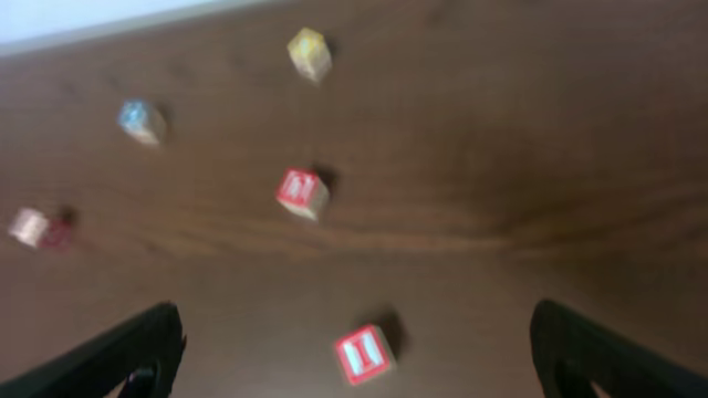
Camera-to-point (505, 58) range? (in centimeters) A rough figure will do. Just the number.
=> 34
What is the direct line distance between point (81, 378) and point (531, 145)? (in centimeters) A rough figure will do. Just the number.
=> 32
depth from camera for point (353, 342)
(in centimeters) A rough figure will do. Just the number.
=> 25
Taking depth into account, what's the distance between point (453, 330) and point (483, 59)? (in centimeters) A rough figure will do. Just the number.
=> 25
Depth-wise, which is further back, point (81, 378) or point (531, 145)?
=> point (531, 145)
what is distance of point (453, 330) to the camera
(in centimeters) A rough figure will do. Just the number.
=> 26
